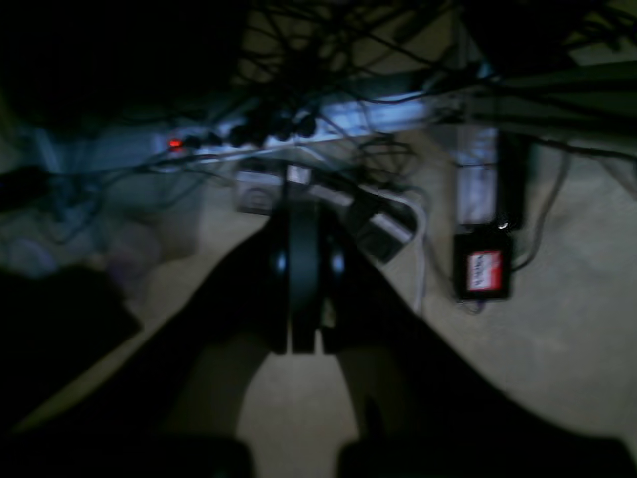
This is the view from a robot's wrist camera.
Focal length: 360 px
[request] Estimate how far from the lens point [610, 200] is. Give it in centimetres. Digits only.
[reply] 31.2
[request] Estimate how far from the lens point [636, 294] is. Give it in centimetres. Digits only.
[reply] 34.1
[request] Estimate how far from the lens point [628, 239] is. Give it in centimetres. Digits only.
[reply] 32.3
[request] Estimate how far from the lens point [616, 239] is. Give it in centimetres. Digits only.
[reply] 32.4
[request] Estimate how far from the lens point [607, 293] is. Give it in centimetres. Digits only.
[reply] 34.2
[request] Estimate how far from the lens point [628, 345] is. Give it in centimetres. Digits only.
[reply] 36.0
